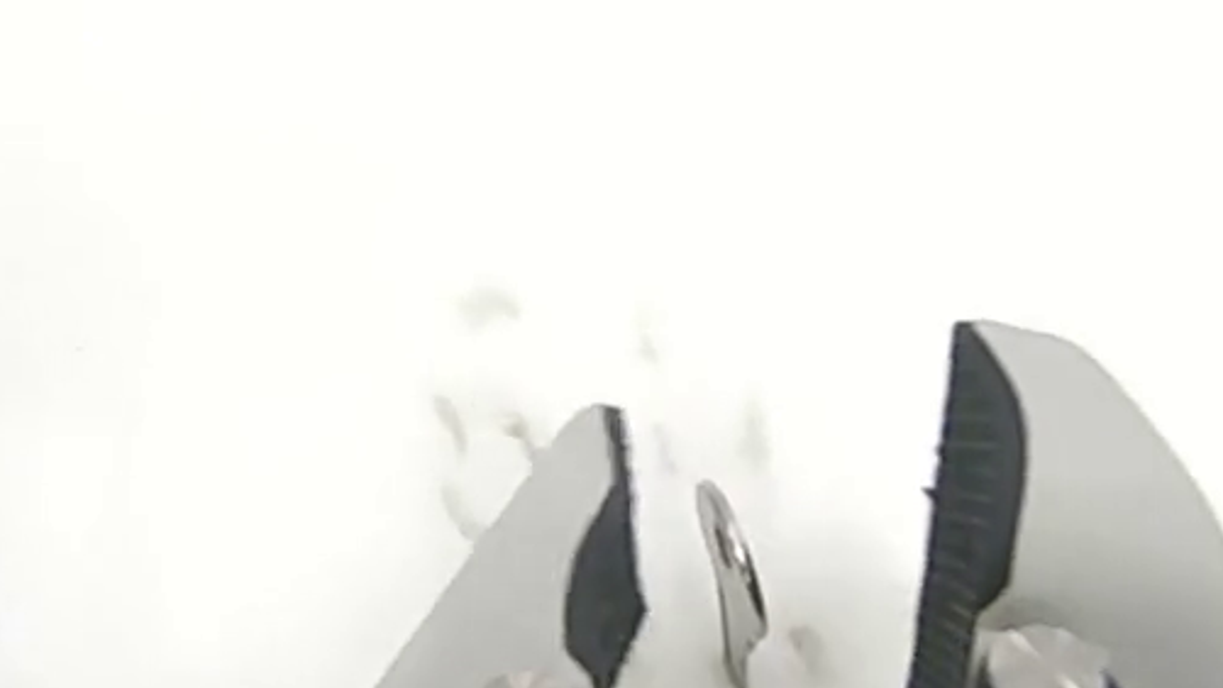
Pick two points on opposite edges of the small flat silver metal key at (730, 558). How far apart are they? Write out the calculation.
Physical span ≈ 2.2 cm
Edge pixels: (718, 488), (749, 658)
Span in pixels = sqrt((749 - 718)^2 + (658 - 488)^2) = 173 px
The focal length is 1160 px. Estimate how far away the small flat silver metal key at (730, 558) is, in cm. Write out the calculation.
Distance from the camera = focal length * physical span / span in pixels = 1160 * 2.2 / 173 = 14.8 cm
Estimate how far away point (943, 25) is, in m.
0.185
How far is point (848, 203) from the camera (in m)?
0.171
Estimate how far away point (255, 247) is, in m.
0.158
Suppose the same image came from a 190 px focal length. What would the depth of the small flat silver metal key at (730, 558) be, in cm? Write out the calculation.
Distance from the camera = focal length * physical span / span in pixels = 190 * 2.2 / 173 = 2.4 cm
